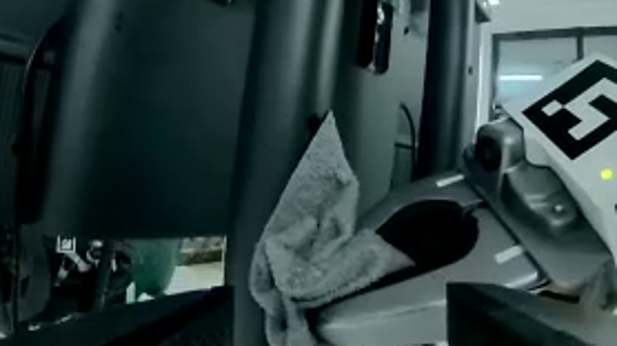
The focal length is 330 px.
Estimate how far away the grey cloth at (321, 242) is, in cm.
14.9
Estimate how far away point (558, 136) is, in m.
0.137
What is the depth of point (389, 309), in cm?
12.8
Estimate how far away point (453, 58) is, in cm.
33.1
